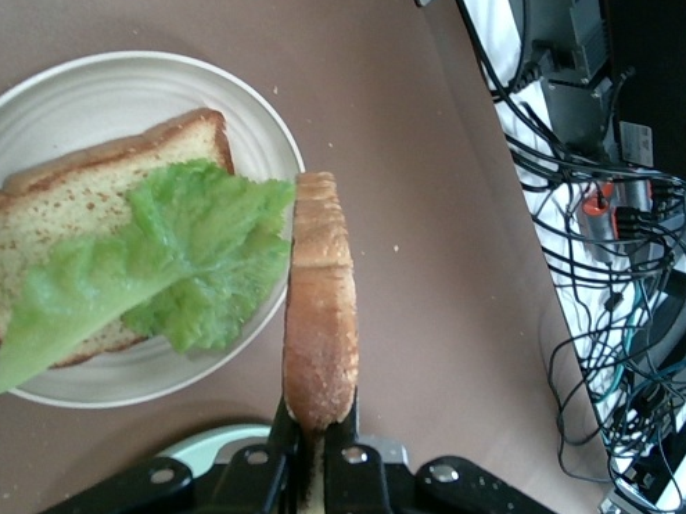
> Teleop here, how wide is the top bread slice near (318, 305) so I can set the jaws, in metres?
0.018 metres
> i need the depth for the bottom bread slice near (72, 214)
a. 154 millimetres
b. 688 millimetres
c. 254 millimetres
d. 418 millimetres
c.
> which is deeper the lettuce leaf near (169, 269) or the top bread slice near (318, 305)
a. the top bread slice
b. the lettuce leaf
b.
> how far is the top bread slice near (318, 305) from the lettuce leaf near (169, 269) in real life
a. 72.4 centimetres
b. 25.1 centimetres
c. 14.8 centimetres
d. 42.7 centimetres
c.
